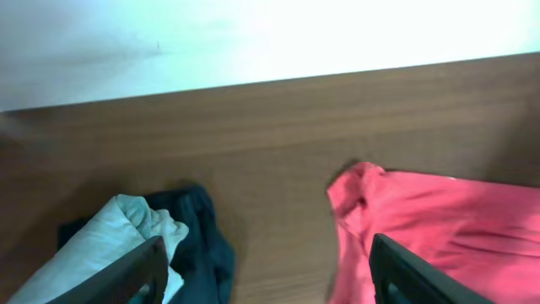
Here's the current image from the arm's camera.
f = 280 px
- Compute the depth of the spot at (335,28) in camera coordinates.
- 47.8cm
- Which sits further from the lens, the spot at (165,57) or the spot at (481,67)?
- the spot at (481,67)
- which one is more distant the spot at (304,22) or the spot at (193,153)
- the spot at (193,153)
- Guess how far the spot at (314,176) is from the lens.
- 52.5cm
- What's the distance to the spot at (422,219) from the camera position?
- 49.4cm
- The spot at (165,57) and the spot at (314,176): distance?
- 34.9cm
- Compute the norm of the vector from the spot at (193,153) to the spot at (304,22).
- 31.5cm
